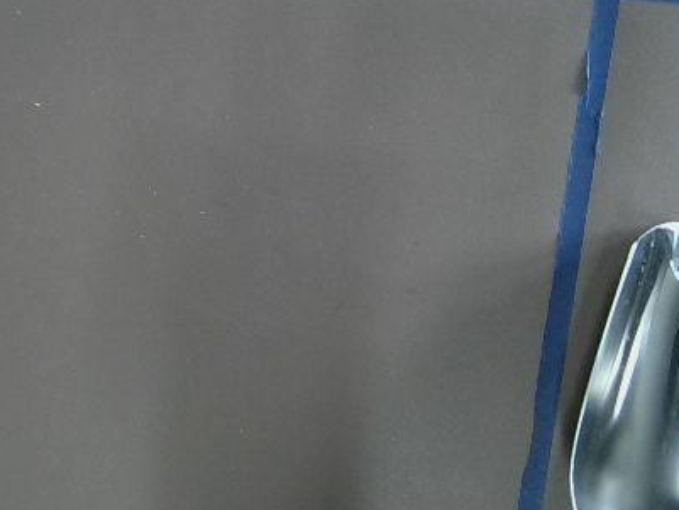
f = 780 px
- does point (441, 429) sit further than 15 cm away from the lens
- yes
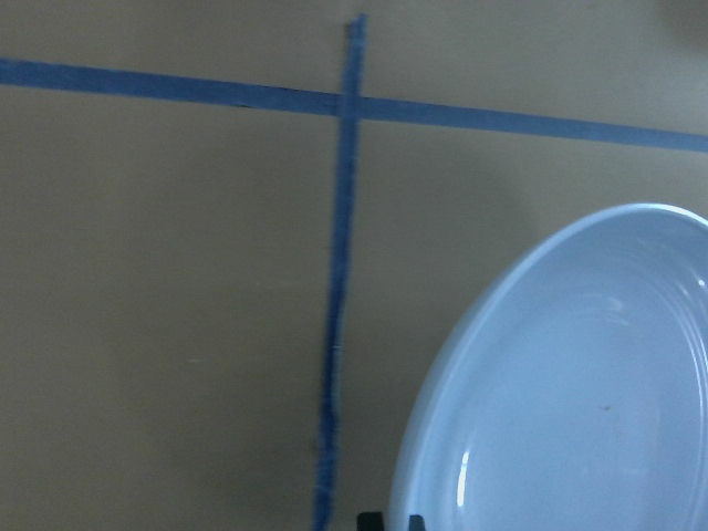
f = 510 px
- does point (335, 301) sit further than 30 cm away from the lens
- no
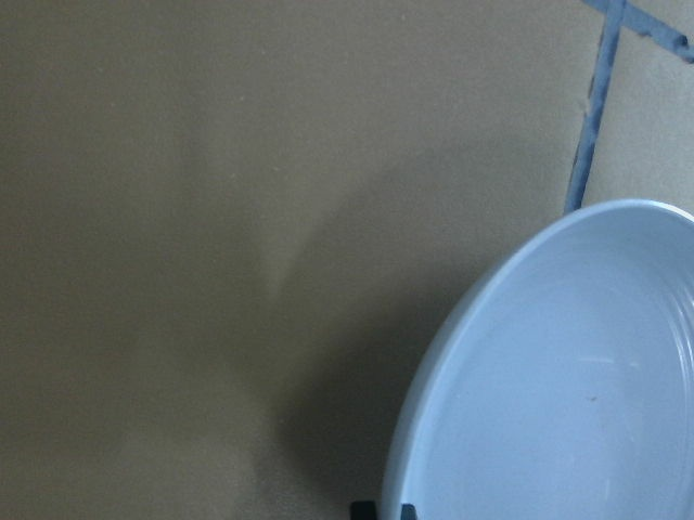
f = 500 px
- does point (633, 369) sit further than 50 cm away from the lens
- no
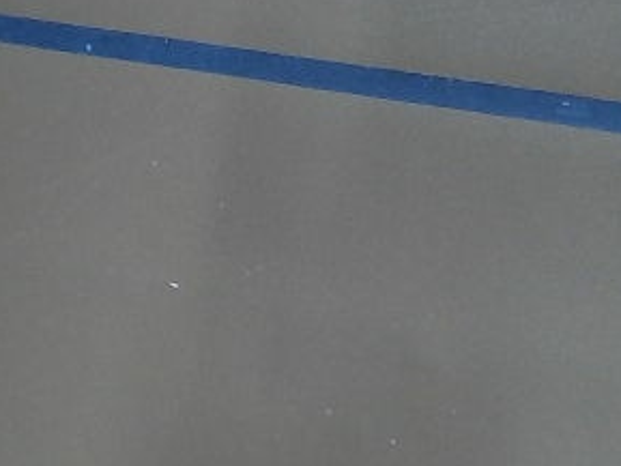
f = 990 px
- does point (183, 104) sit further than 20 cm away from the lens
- yes
